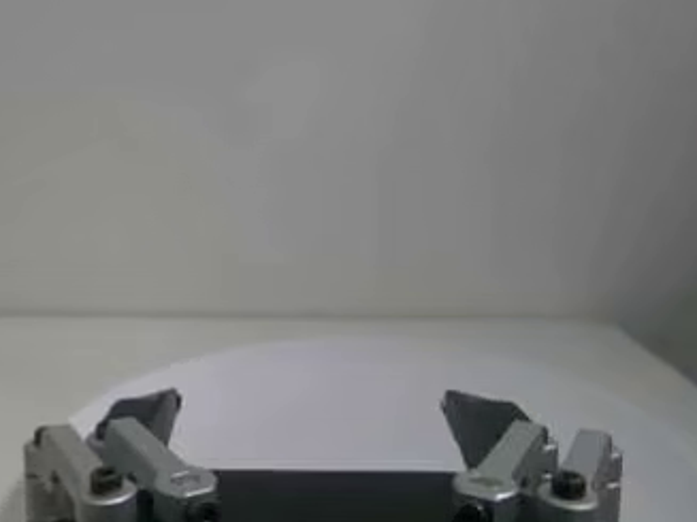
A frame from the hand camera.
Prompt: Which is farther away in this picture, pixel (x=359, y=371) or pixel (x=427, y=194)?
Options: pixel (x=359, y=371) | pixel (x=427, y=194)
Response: pixel (x=427, y=194)

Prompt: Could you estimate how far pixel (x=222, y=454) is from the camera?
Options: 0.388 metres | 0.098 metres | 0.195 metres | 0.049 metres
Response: 0.388 metres

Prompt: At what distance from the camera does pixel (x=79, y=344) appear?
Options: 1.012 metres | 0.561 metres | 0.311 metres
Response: 0.561 metres

